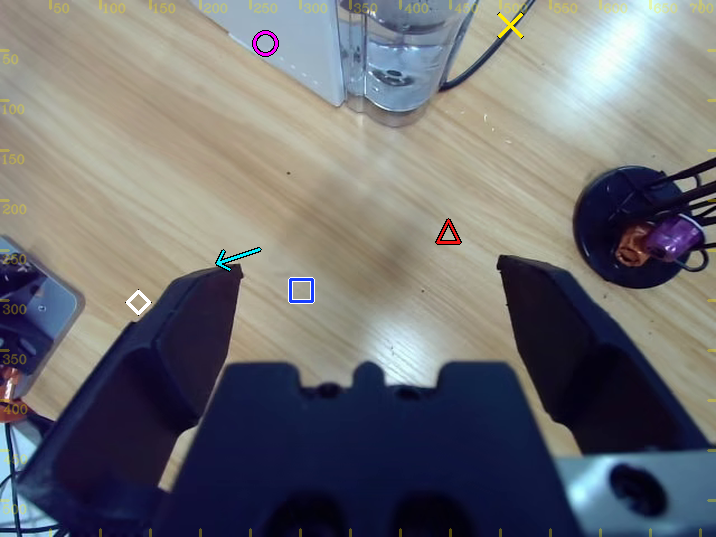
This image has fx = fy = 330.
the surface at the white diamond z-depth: 292 mm.
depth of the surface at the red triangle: 300 mm.
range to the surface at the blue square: 295 mm.
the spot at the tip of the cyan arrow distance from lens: 295 mm.
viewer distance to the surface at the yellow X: 307 mm.
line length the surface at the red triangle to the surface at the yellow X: 204 mm.
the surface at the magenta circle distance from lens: 276 mm.
